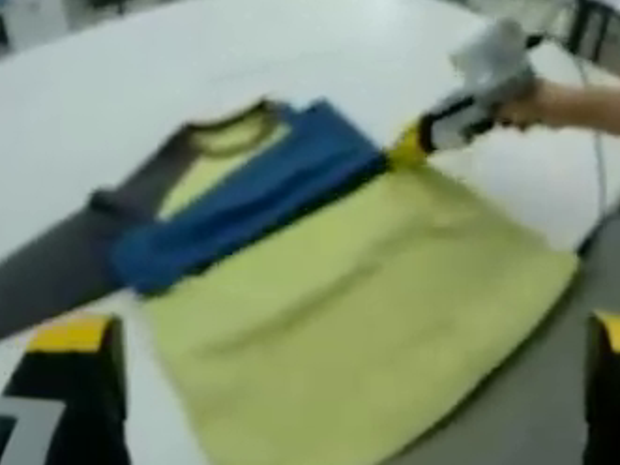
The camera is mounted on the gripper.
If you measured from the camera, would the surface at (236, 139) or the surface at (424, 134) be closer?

Looks like the surface at (424, 134).

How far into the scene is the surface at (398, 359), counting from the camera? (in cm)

Close to 30.0 cm.

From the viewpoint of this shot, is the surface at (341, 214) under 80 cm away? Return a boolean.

True

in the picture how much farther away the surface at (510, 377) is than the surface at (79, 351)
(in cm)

Just about 18.8 cm.

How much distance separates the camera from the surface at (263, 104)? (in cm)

The camera is 52.6 cm from the surface at (263, 104).

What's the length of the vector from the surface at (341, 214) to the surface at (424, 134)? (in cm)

Roughly 12.1 cm.

